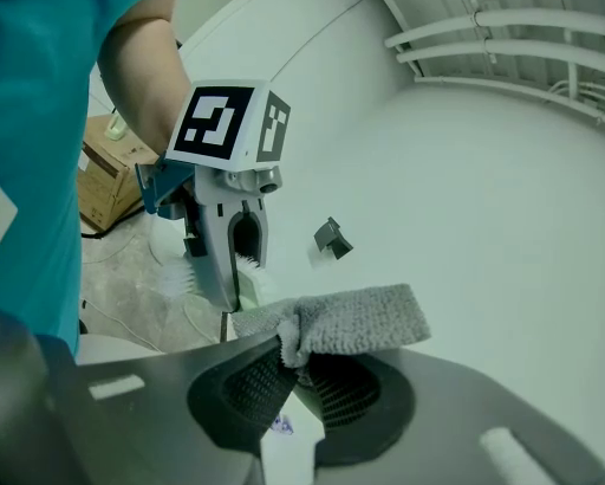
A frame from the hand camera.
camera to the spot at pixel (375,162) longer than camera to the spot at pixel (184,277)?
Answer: Yes.
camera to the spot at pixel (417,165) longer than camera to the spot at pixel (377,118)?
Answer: No.
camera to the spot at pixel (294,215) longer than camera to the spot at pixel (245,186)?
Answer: Yes.
